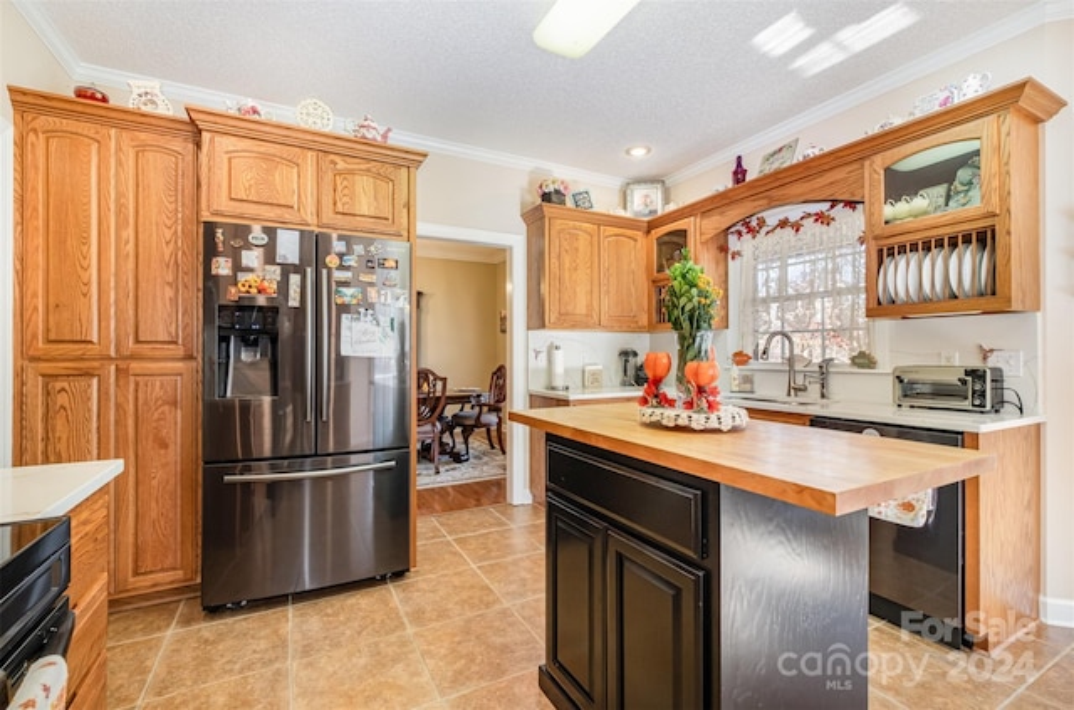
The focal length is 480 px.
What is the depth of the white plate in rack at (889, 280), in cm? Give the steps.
Opposite edges: (890, 256), (889, 303)
True span ~ 24.6 cm
Span in pixels = sqrt((890 - 889)**2 + (303 - 256)**2) = 47 px
Distance = focal length * true span / span in pixels = 480 * 24.6 / 47 = 251.2 cm
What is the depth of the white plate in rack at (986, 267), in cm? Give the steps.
Opposite edges: (987, 245), (986, 295)
True span ~ 22.6 cm
Span in pixels = sqrt((987 - 986)**2 + (295 - 245)**2) = 50 px
Distance = focal length * true span / span in pixels = 480 * 22.6 / 50 = 217.0 cm
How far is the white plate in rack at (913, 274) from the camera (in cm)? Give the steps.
Opposite edges: (914, 252), (913, 302)
True span ~ 25.6 cm
Span in pixels = sqrt((914 - 913)**2 + (302 - 252)**2) = 50 px
Distance = focal length * true span / span in pixels = 480 * 25.6 / 50 = 245.8 cm
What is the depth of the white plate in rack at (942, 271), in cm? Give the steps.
Opposite edges: (941, 248), (941, 300)
True span ~ 25.5 cm
Span in pixels = 300 - 248 = 52 px
Distance = focal length * true span / span in pixels = 480 * 25.5 / 52 = 235.4 cm
